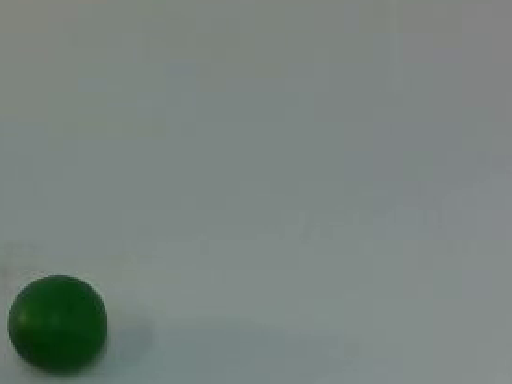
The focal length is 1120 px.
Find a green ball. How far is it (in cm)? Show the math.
Pixel: (56, 314)
Opposite edges: (8, 324), (106, 324)
Size in the image = 106 − 8 = 98 px
Actual size ≈ 4.3 cm
Distance from the camera = focal length × actual size / size in the image = 1120 × 4.3 / 98 = 49.1 cm
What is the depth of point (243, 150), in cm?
60.8
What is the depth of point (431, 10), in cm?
68.7
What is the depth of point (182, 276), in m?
0.548
